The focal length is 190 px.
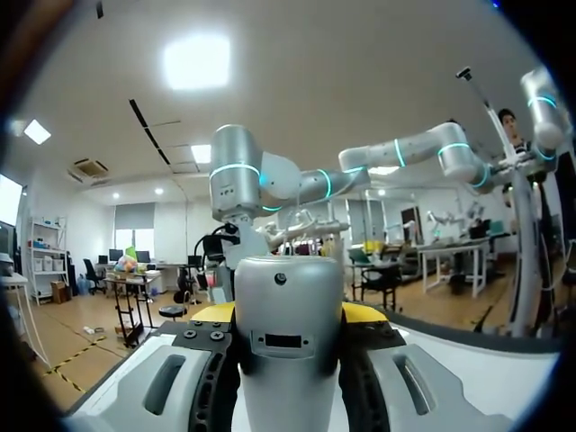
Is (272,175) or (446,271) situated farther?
(446,271)

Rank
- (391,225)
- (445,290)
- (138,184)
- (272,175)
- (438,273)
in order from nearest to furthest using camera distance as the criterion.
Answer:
(272,175)
(445,290)
(438,273)
(138,184)
(391,225)

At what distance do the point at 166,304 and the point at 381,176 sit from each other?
5522 mm

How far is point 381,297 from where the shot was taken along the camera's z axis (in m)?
2.685

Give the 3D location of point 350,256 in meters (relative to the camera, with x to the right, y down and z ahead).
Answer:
(0.784, 0.466, 2.467)

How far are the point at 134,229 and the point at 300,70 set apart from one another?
5.030 metres

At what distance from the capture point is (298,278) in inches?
2.79

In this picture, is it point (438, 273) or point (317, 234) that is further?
point (438, 273)

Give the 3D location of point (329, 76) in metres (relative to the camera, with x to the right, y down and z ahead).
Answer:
(0.393, -1.532, 1.547)

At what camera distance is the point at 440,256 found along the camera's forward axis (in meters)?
2.777

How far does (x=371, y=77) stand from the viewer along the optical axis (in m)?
1.492

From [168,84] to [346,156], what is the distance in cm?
198.3

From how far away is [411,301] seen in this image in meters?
2.289

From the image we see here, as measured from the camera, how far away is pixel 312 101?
194.9cm

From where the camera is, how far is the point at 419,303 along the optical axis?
2122 mm

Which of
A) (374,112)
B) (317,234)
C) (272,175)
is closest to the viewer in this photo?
(272,175)

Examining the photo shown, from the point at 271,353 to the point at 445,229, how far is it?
442.5cm

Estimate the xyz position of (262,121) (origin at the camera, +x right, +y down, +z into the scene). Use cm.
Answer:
(-40.4, -135.1, 228.6)

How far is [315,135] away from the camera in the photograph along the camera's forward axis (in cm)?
269.6

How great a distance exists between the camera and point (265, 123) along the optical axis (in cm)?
233.0

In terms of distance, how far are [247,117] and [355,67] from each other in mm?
1451

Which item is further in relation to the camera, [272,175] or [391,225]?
[391,225]

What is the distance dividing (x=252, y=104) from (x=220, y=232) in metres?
2.186
